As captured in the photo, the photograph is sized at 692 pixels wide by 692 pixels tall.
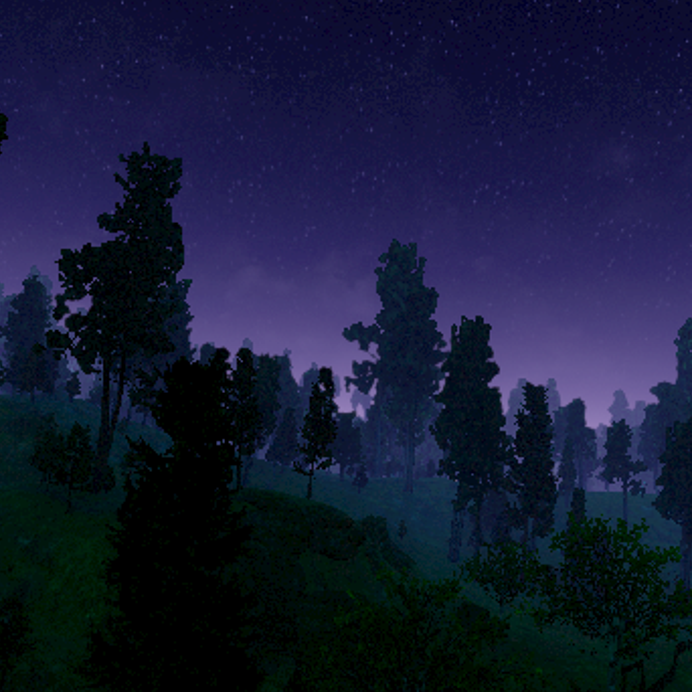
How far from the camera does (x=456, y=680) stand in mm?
31177

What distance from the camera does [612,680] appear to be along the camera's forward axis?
47356 mm

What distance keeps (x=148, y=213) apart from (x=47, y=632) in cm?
4868

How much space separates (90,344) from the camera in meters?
75.4

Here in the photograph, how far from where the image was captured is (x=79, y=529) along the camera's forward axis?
61.0 m

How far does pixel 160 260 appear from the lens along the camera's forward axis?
253 feet

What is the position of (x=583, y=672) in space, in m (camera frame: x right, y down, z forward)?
(23.54, 32.21, 62.46)

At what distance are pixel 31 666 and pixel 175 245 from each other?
4951cm

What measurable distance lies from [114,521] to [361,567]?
2746cm

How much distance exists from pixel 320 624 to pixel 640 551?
2663cm

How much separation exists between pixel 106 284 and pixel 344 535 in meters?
40.7

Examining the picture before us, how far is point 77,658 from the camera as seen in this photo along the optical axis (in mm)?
47113

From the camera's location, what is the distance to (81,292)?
76.8 meters

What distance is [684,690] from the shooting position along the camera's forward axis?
6179 centimetres

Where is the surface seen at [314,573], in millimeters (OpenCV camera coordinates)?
(-3213, 23988, 67866)

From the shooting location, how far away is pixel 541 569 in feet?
167

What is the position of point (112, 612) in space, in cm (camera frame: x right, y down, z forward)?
(-1930, 2205, 5376)
